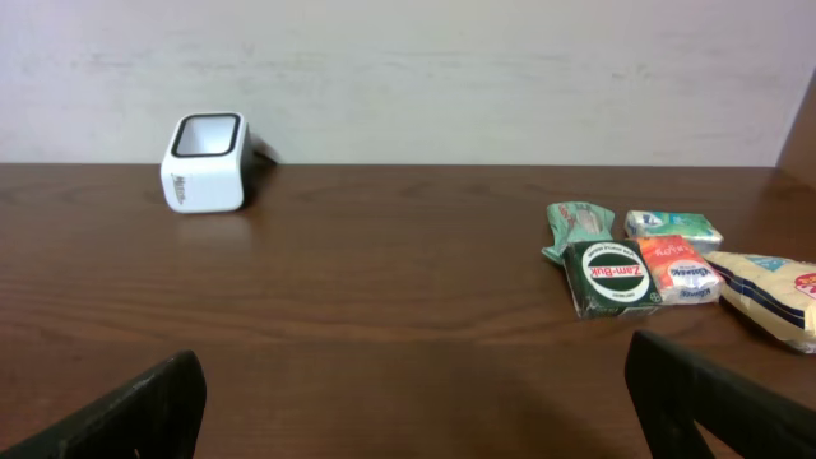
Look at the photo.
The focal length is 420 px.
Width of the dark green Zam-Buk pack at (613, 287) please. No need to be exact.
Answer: 6cm
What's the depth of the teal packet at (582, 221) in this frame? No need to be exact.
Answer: 42cm
